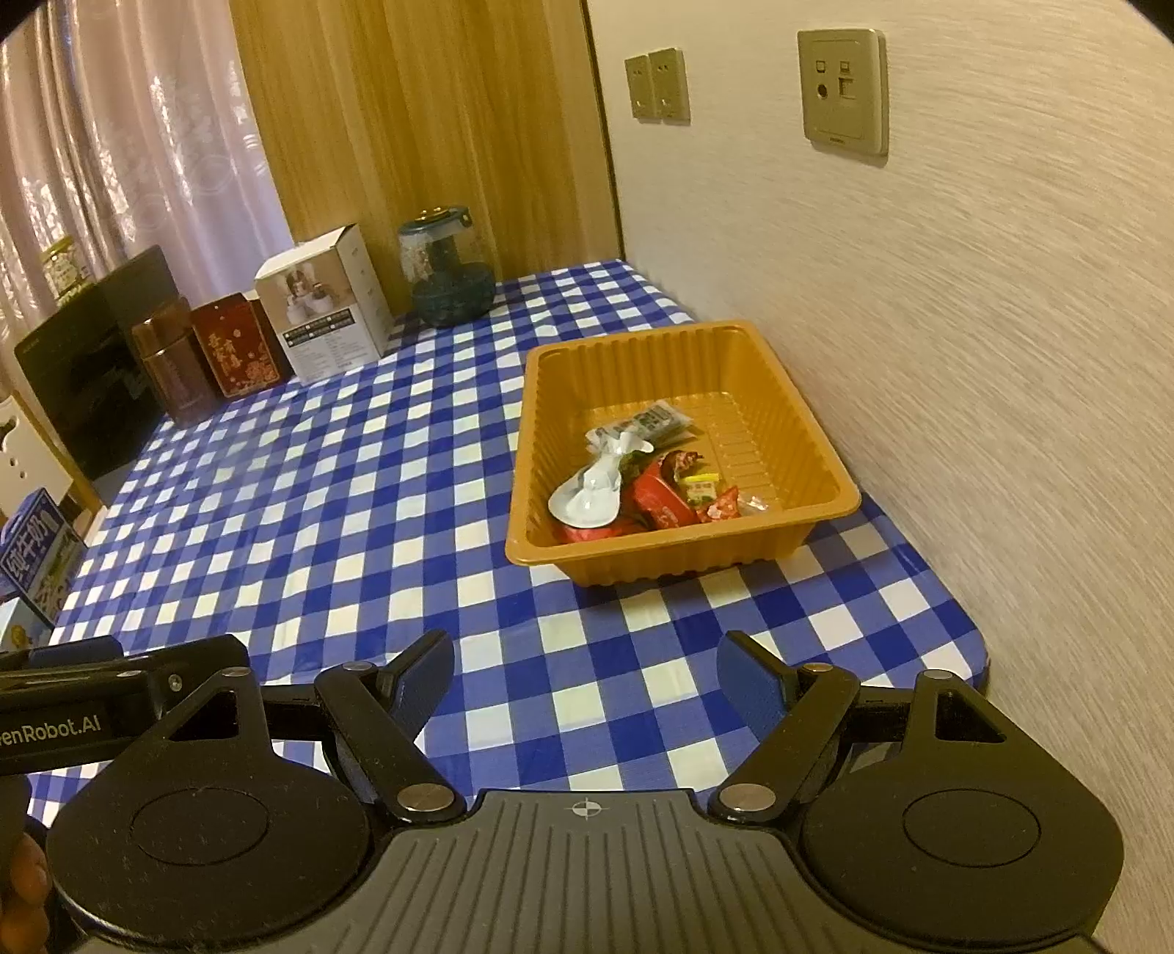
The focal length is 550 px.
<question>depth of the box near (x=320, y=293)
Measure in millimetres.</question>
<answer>634 millimetres</answer>
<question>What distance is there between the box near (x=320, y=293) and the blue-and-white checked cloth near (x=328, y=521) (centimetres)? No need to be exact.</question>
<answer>36 centimetres</answer>
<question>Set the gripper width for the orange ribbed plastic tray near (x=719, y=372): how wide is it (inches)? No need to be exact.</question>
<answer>8 inches</answer>
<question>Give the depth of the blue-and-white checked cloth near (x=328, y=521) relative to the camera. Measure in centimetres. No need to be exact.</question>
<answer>48 centimetres</answer>
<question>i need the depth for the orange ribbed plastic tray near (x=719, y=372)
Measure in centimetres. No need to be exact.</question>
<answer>51 centimetres</answer>
